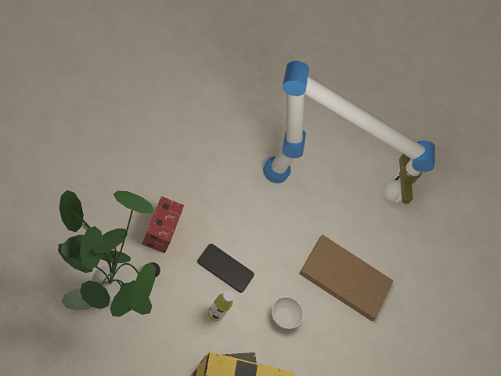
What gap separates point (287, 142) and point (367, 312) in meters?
0.53

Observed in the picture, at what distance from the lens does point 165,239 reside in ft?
6.80

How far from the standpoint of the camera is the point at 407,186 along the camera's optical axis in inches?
88.64

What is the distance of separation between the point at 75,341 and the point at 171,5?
46.48 inches

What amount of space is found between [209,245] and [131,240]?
0.22 meters

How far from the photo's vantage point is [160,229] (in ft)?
6.83

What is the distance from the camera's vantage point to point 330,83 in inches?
102.62

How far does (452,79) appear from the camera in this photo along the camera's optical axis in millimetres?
2781

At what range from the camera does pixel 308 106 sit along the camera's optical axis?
2.53 meters

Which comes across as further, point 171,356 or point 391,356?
point 391,356

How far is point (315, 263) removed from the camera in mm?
2228

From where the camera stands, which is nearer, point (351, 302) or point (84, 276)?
point (84, 276)

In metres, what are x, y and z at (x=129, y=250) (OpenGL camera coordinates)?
(-0.330, -0.170, -2.111)

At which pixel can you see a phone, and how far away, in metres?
(225, 268), 2.159 metres

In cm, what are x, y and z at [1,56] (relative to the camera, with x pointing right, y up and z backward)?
(-73.6, 38.8, -228.7)

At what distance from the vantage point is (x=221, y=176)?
2308mm

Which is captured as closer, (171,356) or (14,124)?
(171,356)

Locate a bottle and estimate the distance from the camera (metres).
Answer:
[221, 305], 1.999 metres

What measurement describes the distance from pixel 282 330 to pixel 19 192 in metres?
0.81
